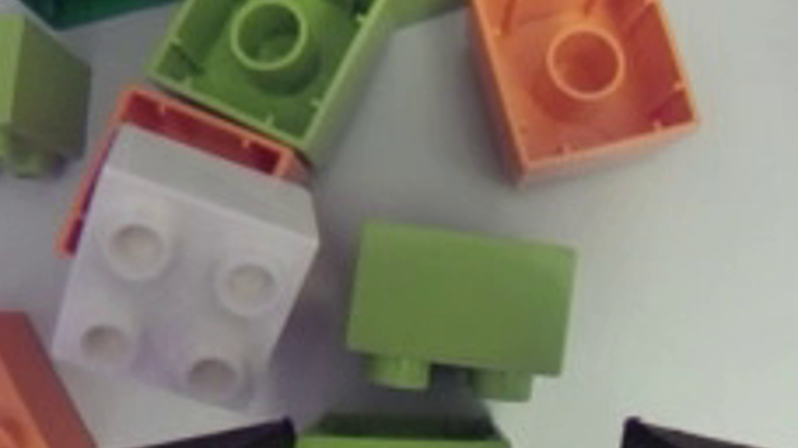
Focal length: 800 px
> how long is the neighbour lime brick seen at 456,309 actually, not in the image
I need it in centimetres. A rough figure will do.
Approximately 3 centimetres
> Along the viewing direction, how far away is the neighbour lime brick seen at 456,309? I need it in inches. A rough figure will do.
Approximately 4 inches
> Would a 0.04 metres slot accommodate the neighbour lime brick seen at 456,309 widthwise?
Yes
